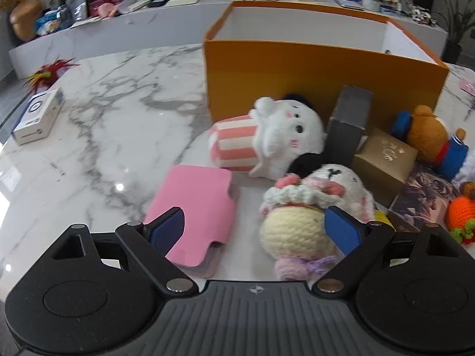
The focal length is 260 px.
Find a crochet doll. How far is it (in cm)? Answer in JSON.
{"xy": [306, 211], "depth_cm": 15.6}
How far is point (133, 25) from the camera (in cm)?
133.0
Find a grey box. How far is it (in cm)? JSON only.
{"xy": [349, 122], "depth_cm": 21.8}
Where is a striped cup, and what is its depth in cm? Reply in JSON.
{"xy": [234, 144], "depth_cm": 23.3}
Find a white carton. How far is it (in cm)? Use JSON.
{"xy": [40, 116], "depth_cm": 30.5}
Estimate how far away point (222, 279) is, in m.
0.191
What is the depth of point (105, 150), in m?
0.296
